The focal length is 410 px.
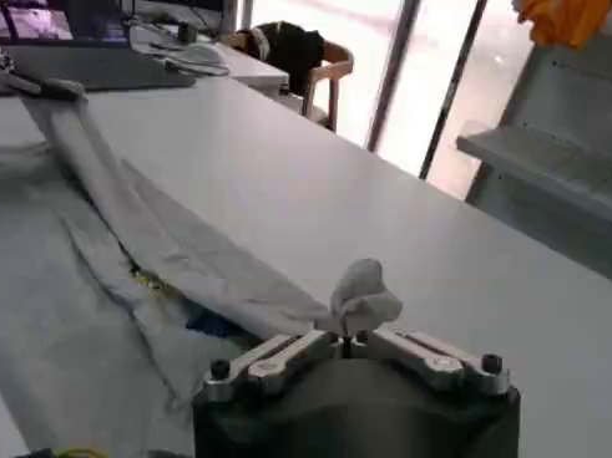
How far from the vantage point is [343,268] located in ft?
1.38

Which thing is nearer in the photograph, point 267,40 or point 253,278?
point 253,278

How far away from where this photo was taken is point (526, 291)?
0.44m

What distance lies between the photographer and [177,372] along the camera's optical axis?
282mm

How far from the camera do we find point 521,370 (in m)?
0.34

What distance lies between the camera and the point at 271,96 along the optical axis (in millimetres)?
1138

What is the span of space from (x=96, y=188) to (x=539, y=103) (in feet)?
4.42

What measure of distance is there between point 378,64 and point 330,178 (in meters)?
1.63

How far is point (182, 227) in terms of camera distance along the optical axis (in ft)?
1.42

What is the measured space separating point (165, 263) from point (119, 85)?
0.53 m

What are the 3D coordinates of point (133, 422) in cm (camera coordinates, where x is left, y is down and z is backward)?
(10.3, 11.7, -25.1)

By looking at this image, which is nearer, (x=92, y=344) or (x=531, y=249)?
(x=92, y=344)

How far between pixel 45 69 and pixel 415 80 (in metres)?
1.52

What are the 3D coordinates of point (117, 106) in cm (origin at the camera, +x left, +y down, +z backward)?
(30.9, -20.2, -70.3)

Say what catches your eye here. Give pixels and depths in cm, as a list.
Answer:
- shirt (80, 274): 35.3 cm

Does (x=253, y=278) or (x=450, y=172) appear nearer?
(x=253, y=278)

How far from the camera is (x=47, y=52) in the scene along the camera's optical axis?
833 millimetres

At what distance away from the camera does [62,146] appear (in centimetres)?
45.6
